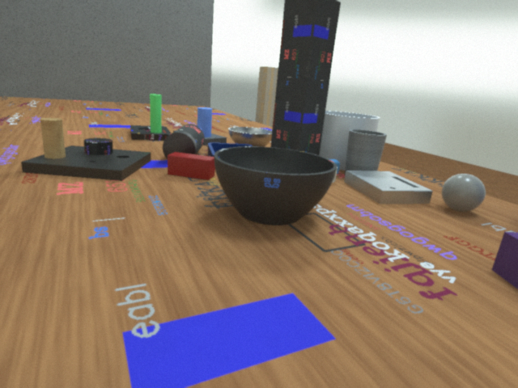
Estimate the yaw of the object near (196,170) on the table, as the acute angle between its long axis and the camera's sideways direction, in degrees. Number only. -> 11
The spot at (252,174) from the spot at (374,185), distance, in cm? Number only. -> 19.5
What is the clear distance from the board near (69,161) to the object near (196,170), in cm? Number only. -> 4.1
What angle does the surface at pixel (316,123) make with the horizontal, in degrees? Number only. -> 90
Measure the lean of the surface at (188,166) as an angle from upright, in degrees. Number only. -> 0
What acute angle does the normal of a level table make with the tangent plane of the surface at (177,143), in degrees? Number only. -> 0
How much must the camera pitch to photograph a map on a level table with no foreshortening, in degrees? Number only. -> 72
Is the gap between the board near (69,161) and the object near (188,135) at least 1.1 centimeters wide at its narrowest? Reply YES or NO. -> YES
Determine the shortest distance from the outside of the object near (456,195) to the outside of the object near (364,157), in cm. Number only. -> 10.2
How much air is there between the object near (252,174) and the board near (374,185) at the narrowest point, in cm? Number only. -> 8.8
